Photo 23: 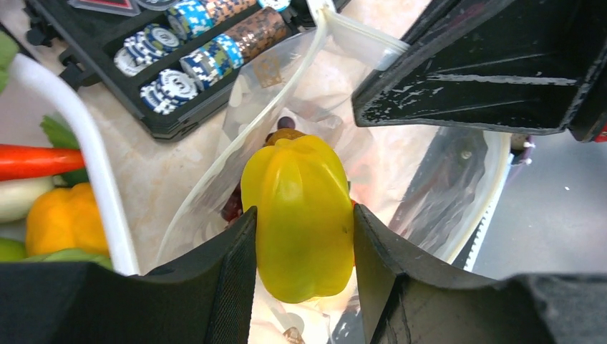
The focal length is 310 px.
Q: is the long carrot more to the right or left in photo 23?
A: left
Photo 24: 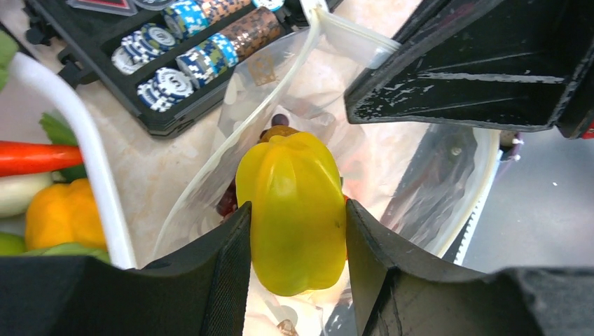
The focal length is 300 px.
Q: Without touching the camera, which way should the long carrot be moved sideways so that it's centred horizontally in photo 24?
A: right
